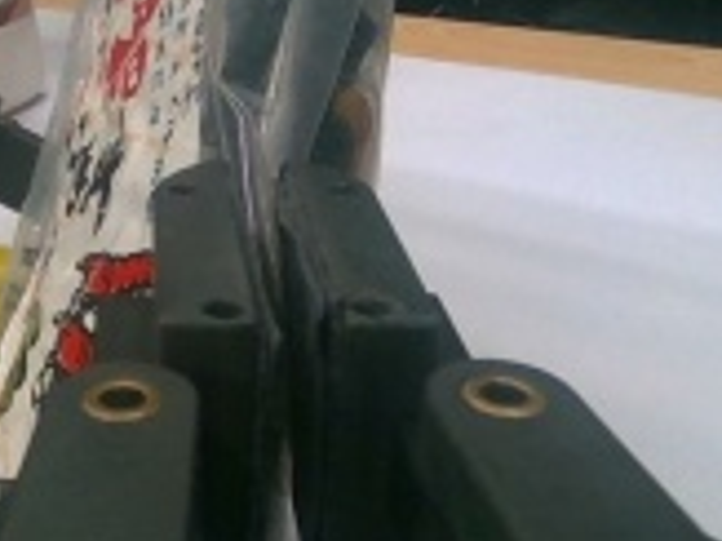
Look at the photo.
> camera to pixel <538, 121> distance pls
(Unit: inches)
About 16.7 inches.
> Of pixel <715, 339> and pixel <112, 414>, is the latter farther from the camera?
No.
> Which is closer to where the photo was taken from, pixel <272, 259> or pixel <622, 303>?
Pixel <272, 259>.
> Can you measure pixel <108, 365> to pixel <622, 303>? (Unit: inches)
About 10.5 inches apart.
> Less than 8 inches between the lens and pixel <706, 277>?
No.
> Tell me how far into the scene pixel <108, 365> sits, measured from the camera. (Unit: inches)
About 2.9 inches.
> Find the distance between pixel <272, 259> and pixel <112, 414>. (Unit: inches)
~1.5 inches
